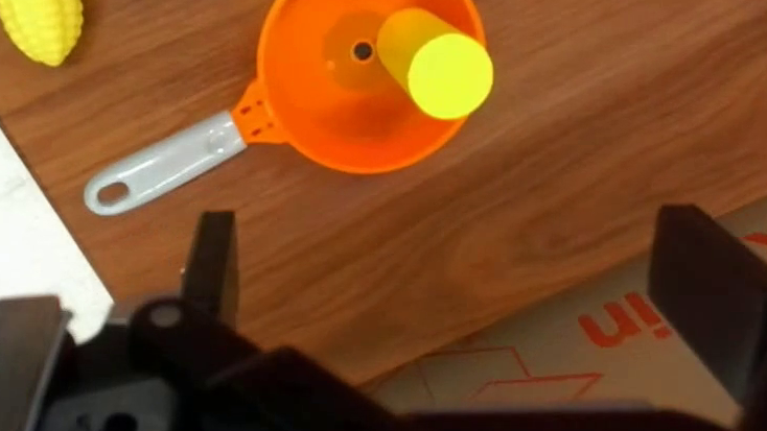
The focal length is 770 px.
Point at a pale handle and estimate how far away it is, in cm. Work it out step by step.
Pixel: (155, 170)
Opposite edges: (86, 203), (237, 131)
Size in pixels = sqrt((237 - 86)**2 + (203 - 131)**2) = 167 px
Actual size ~ 6.5 cm
Distance from the camera = focal length * actual size / size in pixels = 770 * 6.5 / 167 = 30.0 cm
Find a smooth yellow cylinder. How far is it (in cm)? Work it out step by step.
Pixel: (433, 57)
Opposite edges: (412, 98), (454, 28)
Size in pixels = sqrt((454 - 412)**2 + (98 - 28)**2) = 82 px
Actual size ~ 2.7 cm
Distance from the camera = focal length * actual size / size in pixels = 770 * 2.7 / 82 = 25.4 cm
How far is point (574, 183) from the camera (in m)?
0.347
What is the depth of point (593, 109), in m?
0.337
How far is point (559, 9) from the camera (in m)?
0.324
